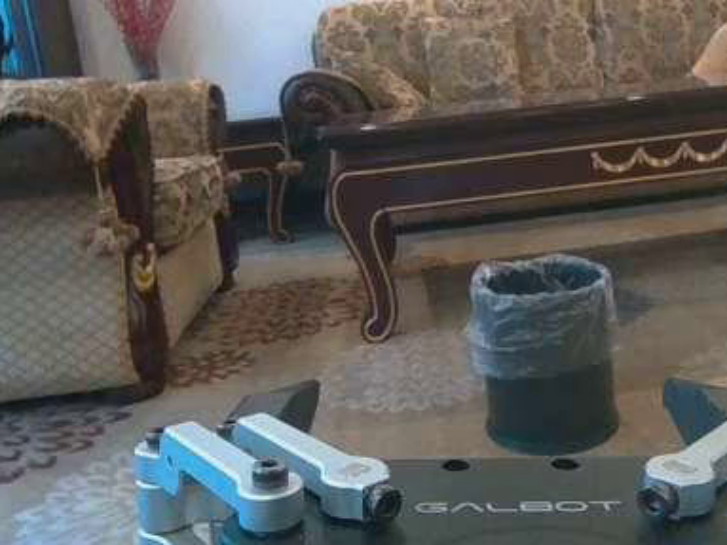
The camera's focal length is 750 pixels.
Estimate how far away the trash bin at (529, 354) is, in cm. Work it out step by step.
Real size ≈ 21.9 cm
Endpoints: (472, 357), (610, 352)
Size in pixels = √((610 − 472)² + (357 − 352)²) = 138 px
Distance from the camera = focal length × real size ÷ size in pixels = 750 × 21.9 ÷ 138 = 119.0 cm
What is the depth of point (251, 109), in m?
3.67
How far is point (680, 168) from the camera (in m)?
1.73
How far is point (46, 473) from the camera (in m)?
1.30
